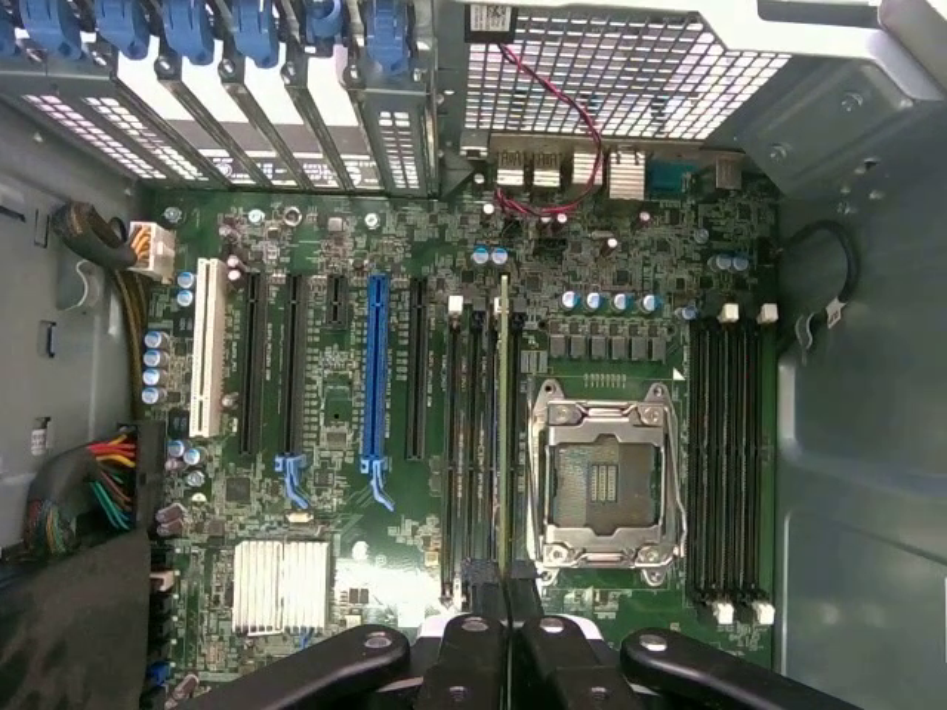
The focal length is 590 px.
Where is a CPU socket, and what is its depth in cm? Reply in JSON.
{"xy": [607, 509], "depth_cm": 29.3}
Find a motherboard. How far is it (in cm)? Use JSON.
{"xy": [403, 391], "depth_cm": 29.4}
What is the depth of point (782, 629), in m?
0.29
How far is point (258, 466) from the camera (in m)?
0.29
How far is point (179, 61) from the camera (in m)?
0.18
